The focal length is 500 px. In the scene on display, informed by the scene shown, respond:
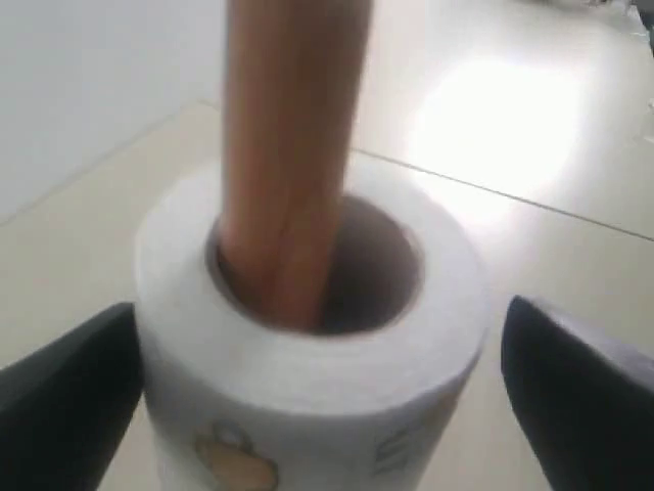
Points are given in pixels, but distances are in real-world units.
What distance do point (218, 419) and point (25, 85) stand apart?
0.503 meters

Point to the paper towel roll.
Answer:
(307, 380)

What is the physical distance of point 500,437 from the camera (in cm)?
37.2

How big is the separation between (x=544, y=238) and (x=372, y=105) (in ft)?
1.193

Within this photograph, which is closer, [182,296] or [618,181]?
[182,296]

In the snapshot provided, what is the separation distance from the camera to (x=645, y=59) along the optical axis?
3.681ft

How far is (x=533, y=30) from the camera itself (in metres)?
1.244

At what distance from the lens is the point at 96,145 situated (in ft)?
1.931

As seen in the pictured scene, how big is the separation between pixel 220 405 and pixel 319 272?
3.3 centimetres

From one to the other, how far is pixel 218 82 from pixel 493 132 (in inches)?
16.88

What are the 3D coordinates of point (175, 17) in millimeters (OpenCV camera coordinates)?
(-189, -258, 640)

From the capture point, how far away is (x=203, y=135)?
0.685m

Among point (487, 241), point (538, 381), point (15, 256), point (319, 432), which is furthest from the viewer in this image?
point (487, 241)

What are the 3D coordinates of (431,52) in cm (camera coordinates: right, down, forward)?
(22.1, -35.1, 104.5)

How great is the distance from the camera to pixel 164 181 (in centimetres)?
59.4

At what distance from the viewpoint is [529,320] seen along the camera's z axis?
109 millimetres

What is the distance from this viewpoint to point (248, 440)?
3.14 inches

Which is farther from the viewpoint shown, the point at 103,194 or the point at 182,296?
the point at 103,194
